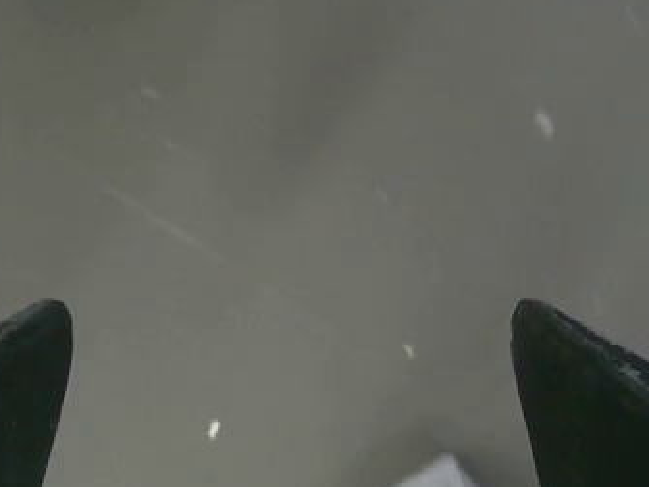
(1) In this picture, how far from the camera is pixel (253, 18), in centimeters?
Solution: 28.9 centimeters.
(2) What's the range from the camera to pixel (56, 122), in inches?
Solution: 11.7 inches.
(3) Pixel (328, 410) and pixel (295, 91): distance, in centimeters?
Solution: 13.4 centimeters.
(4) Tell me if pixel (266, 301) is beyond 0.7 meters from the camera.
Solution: No.
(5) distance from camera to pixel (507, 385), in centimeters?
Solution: 32.2 centimeters.
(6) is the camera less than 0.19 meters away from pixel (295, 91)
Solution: No.
